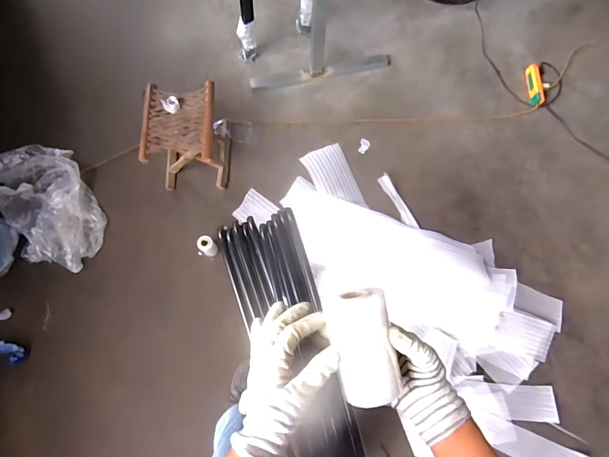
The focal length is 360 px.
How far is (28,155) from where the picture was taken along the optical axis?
1407 millimetres

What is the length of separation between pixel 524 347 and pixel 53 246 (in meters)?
1.711

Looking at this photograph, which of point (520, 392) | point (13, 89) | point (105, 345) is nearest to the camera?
point (520, 392)

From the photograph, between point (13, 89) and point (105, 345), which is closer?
point (105, 345)

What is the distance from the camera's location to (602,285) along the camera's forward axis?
4.462 ft

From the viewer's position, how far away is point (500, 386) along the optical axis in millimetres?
1235

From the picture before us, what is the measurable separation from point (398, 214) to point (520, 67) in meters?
0.930

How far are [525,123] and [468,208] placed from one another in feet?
1.810

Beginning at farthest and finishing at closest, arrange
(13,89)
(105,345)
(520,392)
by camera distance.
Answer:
(13,89), (105,345), (520,392)

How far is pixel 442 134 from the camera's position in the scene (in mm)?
1542

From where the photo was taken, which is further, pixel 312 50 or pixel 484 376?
pixel 312 50

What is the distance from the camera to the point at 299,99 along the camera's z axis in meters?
1.528

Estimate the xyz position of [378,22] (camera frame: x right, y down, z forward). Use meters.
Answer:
(0.339, -0.945, 1.657)

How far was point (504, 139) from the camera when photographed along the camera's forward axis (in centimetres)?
151.3

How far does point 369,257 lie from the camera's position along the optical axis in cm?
137.2

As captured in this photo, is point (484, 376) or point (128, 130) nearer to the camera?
point (484, 376)

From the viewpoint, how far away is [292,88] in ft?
5.020

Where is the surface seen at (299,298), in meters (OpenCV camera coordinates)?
(-0.006, 0.087, 0.445)

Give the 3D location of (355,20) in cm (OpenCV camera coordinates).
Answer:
(23.5, -94.8, 164.8)

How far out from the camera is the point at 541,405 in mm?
1217

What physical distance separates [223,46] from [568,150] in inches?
61.76

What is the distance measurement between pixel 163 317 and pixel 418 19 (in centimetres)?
171.7

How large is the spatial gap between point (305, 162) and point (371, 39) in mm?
699
